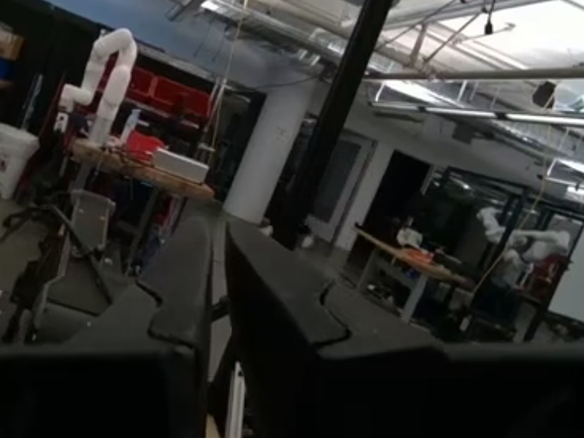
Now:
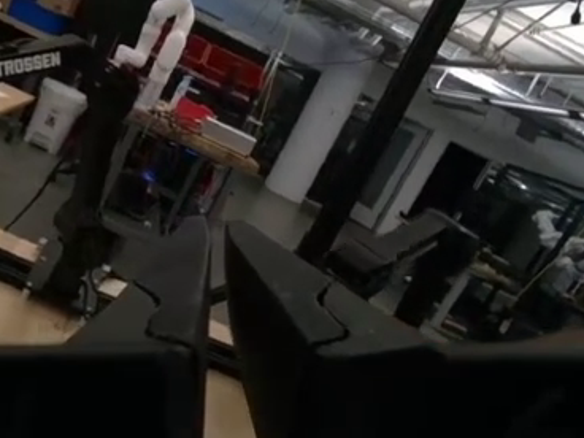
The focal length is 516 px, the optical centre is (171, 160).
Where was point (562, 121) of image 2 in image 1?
[492, 122]
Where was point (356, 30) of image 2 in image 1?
[295, 52]
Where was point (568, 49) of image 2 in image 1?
[489, 56]
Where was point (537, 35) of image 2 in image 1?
[459, 45]
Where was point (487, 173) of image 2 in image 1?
[433, 177]
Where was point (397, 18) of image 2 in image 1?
[332, 37]
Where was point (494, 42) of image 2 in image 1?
[422, 53]
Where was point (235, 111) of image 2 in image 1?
[186, 140]
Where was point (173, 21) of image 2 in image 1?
[117, 57]
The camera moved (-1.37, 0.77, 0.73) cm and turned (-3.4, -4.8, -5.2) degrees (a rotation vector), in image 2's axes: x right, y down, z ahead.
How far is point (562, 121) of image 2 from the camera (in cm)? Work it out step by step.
Same point in image 1: (492, 122)
Lens distortion: too large to triangulate
Estimated depth ≈ 487.3 cm
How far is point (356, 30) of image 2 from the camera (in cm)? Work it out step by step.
Same point in image 1: (295, 52)
Lens distortion: small
Without the rotation = (295, 52) rotated by (3.4, 4.8, 5.2) degrees = (355, 31)
Parallax in x = 355 - 356 = -1 px, too small to triangulate
Estimated depth ≈ 535.8 cm
